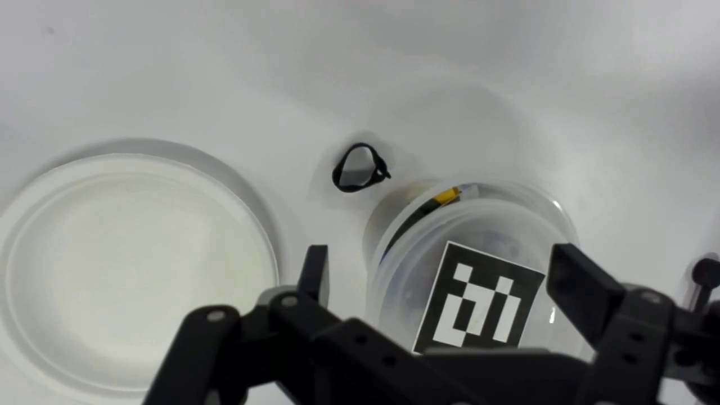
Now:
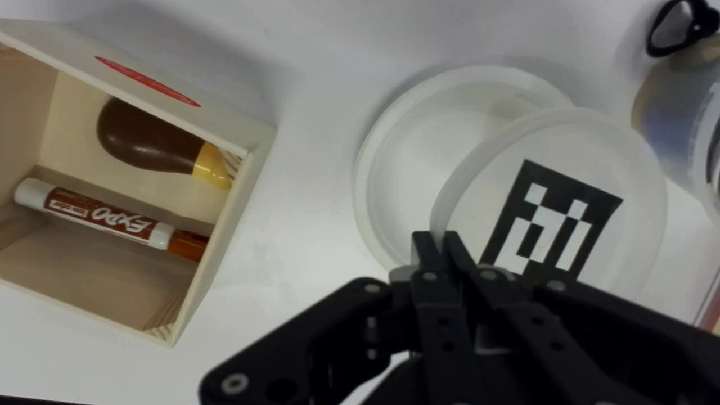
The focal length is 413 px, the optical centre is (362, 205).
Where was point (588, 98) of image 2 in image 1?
[283, 220]
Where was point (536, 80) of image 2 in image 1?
[218, 194]
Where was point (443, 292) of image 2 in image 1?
on the gripper
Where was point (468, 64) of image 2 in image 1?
[156, 165]
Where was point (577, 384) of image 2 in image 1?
on the gripper
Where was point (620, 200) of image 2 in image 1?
moved
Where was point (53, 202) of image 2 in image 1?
out of view
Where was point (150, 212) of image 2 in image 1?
out of view
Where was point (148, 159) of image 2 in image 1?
out of view
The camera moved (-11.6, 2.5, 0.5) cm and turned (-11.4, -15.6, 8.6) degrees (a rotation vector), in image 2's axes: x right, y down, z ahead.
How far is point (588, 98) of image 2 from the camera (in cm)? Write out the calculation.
Same point in image 1: (283, 220)
Lens distortion: small
Corrected for the turn = (283, 220) rotated by (11.4, 15.6, -8.6) degrees = (393, 141)
Parallax in x = 393 - 588 = -195 px
Pixels from centre = 393 - 362 = 31 px
Depth = (focal length × move right - pixels from centre × move ahead) / parallax = (413 × (-11.6) - 31 × 0.5) / (-195) = (-4790.8 - 15.5) / (-195) = -4806.3 / (-195) = 24.6 cm
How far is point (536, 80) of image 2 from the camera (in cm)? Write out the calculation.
Same point in image 1: (218, 194)
Lens distortion: small
Corrected for the turn = (218, 194) rotated by (11.4, 15.6, -8.6) degrees = (328, 126)
Parallax in x = 328 - 536 = -208 px
Pixels from centre = 328 - 362 = -34 px
Depth = (focal length × move right - pixels from centre × move ahead) / parallax = (413 × (-11.6) - (-34) × 0.5) / (-208) = (-4790.8 - (-17)) / (-208) = -4773.8 / (-208) = 23.0 cm
